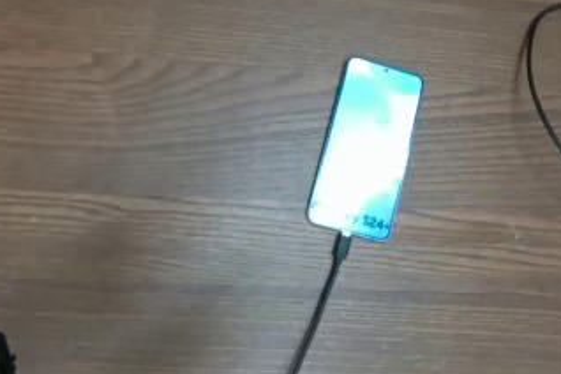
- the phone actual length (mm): 156
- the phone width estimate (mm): 74
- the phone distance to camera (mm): 504
